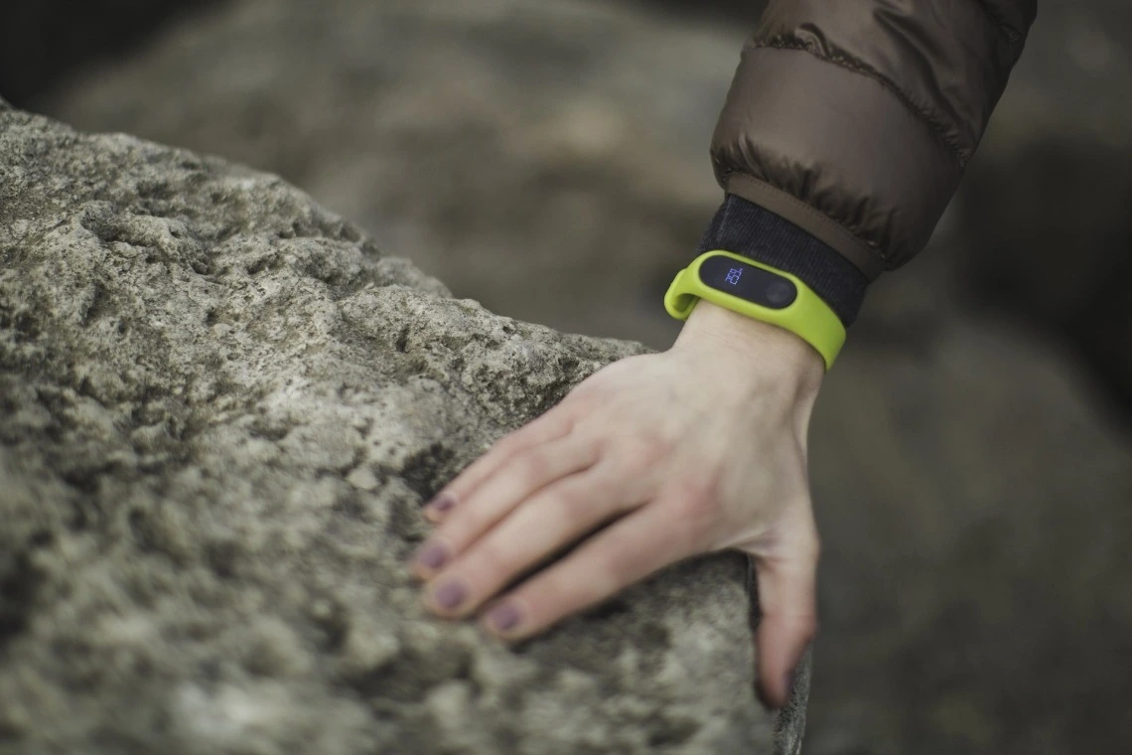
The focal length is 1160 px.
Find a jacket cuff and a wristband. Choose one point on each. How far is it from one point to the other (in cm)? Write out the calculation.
Jacket cuff: pixel (786, 252), depth ≈ 43.2 cm
Wristband: pixel (758, 299), depth ≈ 42.5 cm
Difference across the image ≈ 2.1 cm
Depth difference = 43.2 − 42.5 = 0.7 cm
Distance = √(difference across the image² + depth difference²) = √(2.1² + 0.7²) = 2.2 cm
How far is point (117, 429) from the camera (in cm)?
38.2
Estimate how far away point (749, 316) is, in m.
0.430
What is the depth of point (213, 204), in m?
0.492
